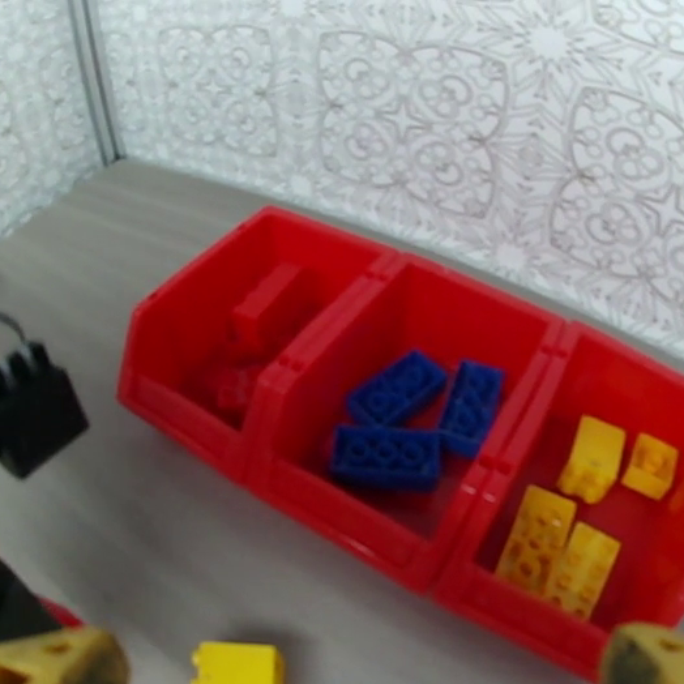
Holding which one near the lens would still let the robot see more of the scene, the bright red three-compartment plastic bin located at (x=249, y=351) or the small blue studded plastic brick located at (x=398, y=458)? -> the small blue studded plastic brick
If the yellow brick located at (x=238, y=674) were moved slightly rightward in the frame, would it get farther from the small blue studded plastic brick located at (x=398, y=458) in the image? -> no
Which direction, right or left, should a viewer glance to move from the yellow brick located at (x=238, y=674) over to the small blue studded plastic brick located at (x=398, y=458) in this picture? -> right
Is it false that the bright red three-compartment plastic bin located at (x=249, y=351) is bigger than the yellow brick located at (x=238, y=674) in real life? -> no
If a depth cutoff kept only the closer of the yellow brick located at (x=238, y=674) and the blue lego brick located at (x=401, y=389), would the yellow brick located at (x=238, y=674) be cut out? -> no
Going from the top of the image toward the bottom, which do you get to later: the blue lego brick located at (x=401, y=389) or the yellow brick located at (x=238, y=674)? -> the yellow brick
